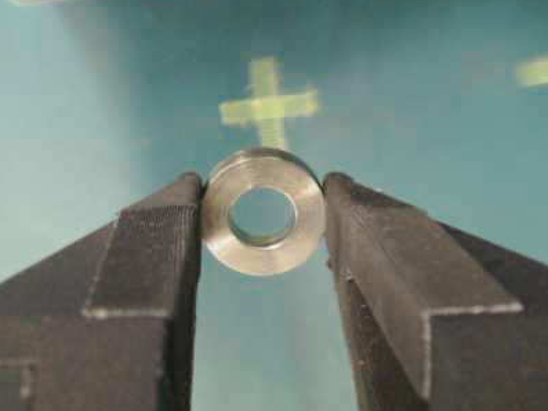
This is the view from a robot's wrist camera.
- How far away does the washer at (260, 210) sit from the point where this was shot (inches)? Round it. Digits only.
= 9
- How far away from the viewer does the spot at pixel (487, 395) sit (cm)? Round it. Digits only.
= 8
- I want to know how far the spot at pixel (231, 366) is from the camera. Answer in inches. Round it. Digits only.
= 10
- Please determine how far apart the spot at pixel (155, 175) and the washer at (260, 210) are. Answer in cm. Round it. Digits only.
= 3
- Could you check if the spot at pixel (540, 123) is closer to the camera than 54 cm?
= Yep.
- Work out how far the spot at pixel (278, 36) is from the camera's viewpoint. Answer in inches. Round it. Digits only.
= 8
